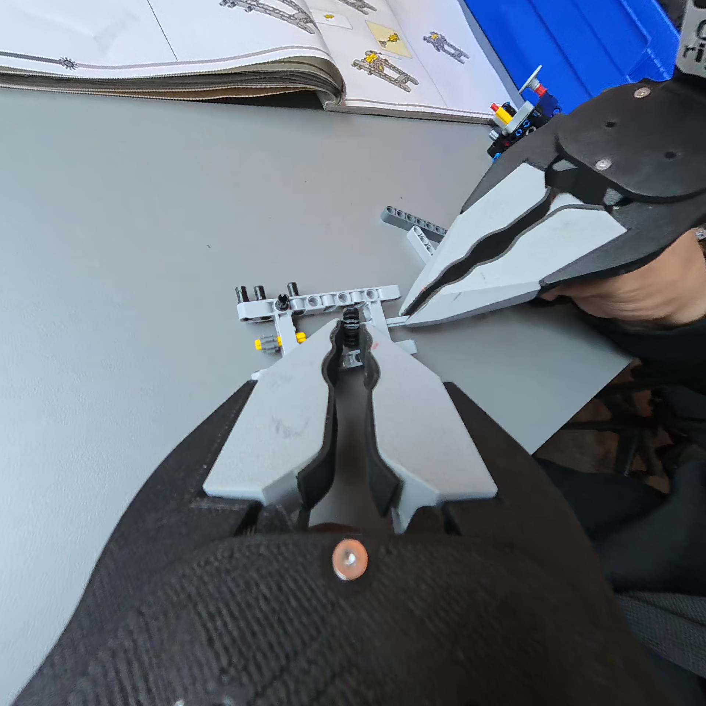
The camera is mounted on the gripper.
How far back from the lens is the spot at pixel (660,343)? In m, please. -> About 0.231 m.
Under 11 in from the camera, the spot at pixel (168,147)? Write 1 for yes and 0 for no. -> 1
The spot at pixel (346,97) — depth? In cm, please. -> I'd say 22.2 cm.
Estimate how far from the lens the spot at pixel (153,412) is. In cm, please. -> Roughly 11.9 cm.
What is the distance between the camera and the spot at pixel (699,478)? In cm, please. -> It's roughly 17.4 cm from the lens.
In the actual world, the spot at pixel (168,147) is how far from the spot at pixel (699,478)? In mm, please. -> Approximately 351 mm.
